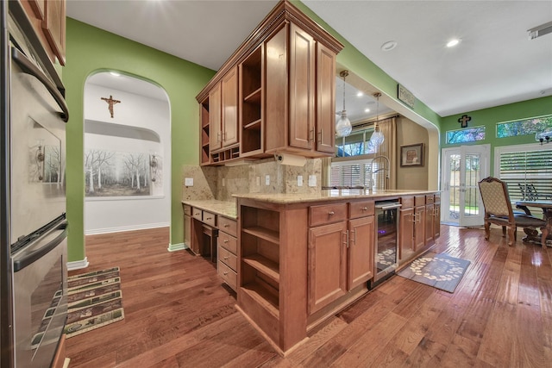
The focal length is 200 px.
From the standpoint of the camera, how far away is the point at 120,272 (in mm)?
2453

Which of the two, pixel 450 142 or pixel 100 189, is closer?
pixel 100 189

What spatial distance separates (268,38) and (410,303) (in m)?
2.80

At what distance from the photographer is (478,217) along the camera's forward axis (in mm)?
5164

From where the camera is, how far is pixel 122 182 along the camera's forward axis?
467 cm

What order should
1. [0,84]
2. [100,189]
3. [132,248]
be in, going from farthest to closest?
[100,189]
[132,248]
[0,84]

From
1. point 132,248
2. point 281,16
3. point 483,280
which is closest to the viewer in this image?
point 281,16

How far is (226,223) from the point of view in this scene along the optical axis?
2.02 m

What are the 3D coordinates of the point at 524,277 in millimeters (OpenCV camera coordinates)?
(2905, 1087, 2373)

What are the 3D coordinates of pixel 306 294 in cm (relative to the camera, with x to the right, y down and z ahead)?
(22, 79, 145)

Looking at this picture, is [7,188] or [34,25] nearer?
[7,188]

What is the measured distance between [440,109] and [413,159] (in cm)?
136

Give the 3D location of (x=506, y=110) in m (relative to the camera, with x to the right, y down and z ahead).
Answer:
(5.51, -1.75, 4.86)

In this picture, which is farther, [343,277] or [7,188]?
[343,277]

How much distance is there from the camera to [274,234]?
1573mm

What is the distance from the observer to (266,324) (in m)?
1.47

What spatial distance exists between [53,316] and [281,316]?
1.15 metres

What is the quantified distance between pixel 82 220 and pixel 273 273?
8.88ft

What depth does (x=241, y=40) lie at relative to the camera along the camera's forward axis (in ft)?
9.51

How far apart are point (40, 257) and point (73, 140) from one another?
8.49 feet

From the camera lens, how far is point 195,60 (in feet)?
11.0

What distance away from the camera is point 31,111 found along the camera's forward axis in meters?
0.71

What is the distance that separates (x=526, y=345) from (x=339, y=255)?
4.34 feet
